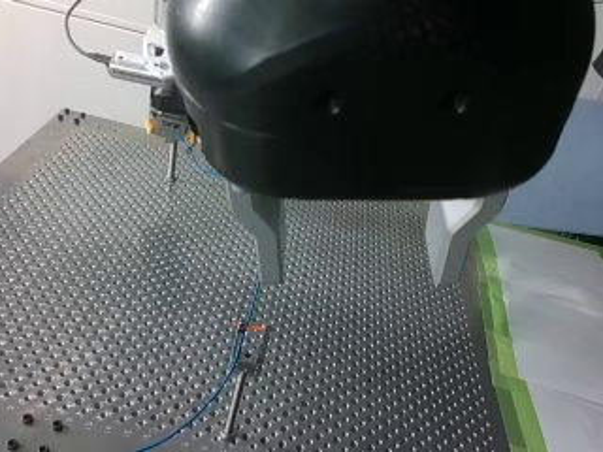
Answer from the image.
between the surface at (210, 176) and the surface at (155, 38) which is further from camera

The surface at (210, 176)

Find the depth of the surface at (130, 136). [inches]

43.3 inches

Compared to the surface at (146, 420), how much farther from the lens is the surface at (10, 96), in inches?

40.0 inches

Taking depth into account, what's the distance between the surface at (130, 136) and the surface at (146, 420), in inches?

25.2 inches

